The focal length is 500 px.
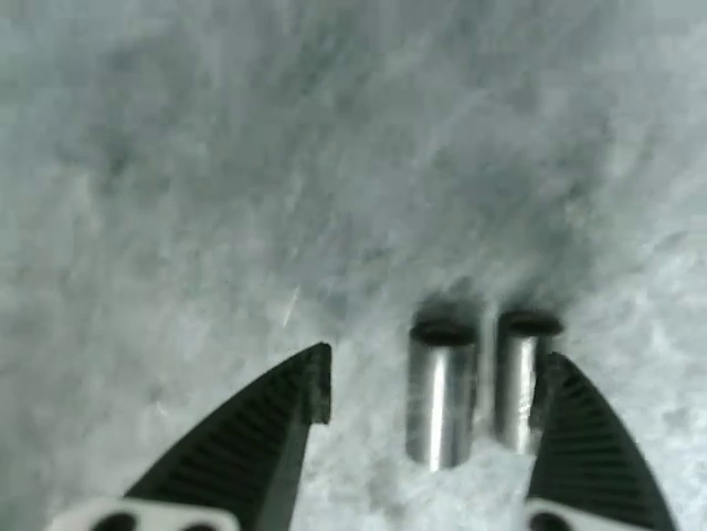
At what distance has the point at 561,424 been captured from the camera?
97 millimetres

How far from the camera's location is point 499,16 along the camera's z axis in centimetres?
11.1

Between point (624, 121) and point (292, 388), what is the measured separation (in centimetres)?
10.2

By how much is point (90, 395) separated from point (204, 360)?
0.029m

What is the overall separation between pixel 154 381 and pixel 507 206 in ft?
0.323

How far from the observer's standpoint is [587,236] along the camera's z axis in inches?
5.18

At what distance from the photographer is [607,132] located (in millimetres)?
123

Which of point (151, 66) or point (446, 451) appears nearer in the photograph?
point (151, 66)

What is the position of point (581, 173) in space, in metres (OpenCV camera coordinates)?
(0.054, -0.023, 0.126)

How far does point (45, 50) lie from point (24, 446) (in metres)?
0.094

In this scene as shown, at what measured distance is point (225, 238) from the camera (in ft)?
0.383

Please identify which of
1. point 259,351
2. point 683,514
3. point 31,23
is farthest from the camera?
point 683,514

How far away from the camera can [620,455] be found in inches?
3.43

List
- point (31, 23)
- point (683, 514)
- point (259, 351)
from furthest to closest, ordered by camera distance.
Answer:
point (683, 514) → point (259, 351) → point (31, 23)

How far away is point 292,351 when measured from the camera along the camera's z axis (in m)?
0.128

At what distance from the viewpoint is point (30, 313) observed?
0.377ft

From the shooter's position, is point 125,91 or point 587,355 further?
point 587,355

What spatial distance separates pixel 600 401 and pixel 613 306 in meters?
0.046

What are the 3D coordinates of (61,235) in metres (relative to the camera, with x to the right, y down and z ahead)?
(-0.068, -0.007, 0.111)

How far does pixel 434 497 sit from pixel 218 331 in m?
0.081

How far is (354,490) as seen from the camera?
14.3cm

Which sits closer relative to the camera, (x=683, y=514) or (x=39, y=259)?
(x=39, y=259)

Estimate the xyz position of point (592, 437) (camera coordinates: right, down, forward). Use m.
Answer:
(0.042, 0.032, 0.093)
